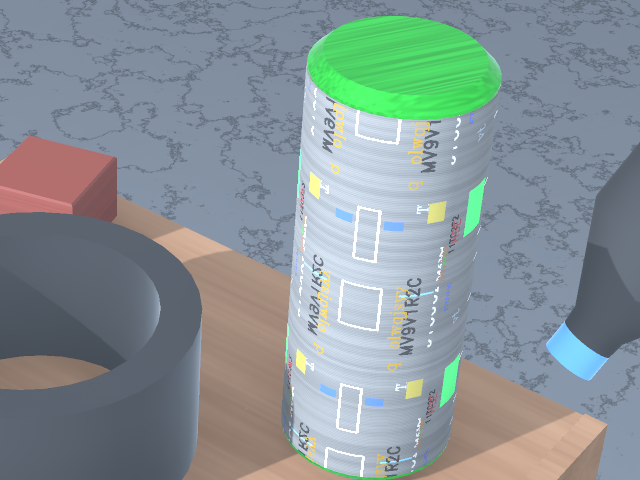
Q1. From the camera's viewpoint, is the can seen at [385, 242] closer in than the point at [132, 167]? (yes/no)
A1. yes

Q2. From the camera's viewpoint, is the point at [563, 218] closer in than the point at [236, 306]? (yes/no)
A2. no

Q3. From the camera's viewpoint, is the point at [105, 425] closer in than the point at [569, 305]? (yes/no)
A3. yes

